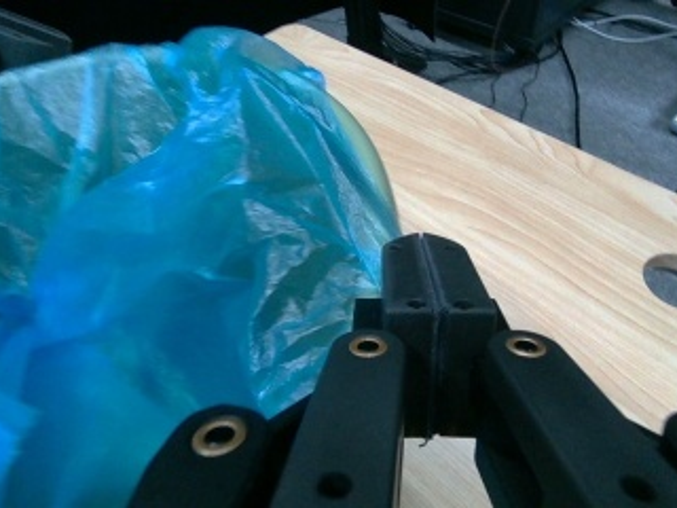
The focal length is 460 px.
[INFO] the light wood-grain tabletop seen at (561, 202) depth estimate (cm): 37.6
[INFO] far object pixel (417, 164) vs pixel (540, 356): pixel (417, 164)
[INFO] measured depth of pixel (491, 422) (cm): 7.1
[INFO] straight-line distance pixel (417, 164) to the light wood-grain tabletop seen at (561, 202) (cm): 13.2
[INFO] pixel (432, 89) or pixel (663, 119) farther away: pixel (663, 119)
